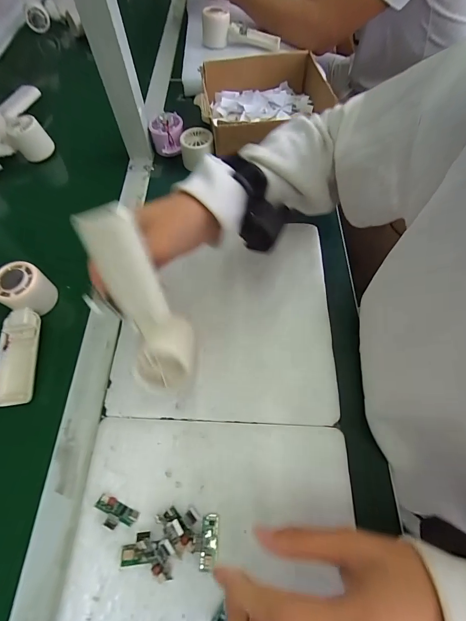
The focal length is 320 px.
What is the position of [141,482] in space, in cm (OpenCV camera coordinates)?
(-8.9, 16.4, 30.8)

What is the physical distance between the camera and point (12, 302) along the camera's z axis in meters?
0.37

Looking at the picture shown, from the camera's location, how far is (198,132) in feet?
1.64

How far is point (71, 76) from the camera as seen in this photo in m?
0.88

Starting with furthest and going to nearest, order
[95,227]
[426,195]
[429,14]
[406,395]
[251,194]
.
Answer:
1. [429,14]
2. [251,194]
3. [406,395]
4. [426,195]
5. [95,227]

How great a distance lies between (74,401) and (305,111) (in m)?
0.59

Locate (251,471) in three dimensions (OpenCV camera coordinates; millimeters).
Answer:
(17, 155, 313)

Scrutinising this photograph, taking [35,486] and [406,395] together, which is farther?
[35,486]

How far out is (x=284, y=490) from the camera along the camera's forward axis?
0.30m

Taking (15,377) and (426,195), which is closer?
(426,195)

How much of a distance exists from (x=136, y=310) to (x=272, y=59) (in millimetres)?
560

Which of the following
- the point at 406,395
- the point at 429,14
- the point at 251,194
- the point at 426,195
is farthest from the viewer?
the point at 429,14

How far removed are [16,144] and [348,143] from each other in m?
0.54

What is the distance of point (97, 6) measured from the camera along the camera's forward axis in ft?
1.15

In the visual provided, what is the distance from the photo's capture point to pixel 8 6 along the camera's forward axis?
0.80m

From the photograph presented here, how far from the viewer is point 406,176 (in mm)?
259

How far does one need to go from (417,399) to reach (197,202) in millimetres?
251

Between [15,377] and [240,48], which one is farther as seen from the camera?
[240,48]

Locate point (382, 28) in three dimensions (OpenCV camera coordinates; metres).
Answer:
(0.307, -0.583, 0.639)

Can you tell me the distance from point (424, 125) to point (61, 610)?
0.48 metres

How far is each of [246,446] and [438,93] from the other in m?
0.33

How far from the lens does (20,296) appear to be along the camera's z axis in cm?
37.0

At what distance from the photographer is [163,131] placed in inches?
19.57
